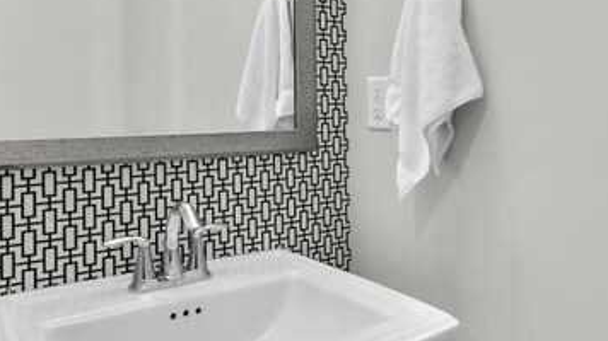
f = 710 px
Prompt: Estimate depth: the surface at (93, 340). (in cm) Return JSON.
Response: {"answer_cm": 102.5}

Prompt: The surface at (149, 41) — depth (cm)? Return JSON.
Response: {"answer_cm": 122.0}

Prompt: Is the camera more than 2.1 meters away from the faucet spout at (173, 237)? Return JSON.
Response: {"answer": false}

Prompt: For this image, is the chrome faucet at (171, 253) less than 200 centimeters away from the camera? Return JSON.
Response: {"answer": true}

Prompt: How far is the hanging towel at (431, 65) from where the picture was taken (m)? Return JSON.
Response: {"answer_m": 1.147}

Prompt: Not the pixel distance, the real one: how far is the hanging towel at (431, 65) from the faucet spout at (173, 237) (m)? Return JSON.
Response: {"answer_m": 0.505}

